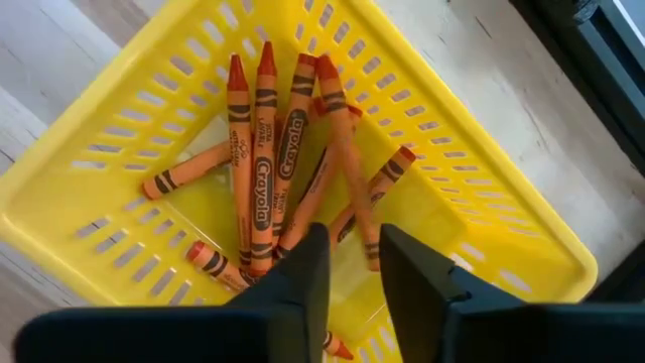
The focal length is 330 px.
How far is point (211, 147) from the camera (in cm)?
13.6
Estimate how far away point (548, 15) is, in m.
0.142
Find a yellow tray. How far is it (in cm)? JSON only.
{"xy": [108, 238], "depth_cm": 10.5}
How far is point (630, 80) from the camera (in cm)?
14.7
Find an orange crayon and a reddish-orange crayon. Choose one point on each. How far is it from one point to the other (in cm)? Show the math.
Orange crayon: pixel (238, 87), depth ~ 12.1 cm
Reddish-orange crayon: pixel (296, 121), depth ~ 12.8 cm
Gap across the image ~ 2.4 cm
Depth gap = 12.8 - 12.1 = 0.7 cm
Straight-line distance = sqrt(gap across the image**2 + depth gap**2) = sqrt(2.4**2 + 0.7**2) = 2.5 cm
